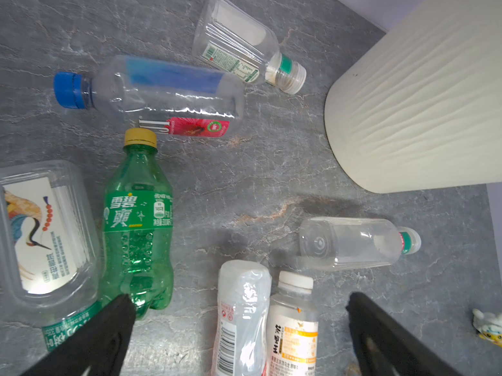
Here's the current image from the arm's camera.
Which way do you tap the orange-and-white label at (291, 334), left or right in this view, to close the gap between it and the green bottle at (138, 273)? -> Left.
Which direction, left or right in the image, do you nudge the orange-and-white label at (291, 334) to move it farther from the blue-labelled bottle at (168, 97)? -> Right.
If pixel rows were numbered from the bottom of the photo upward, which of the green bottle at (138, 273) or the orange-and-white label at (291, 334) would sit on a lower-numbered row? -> The orange-and-white label.
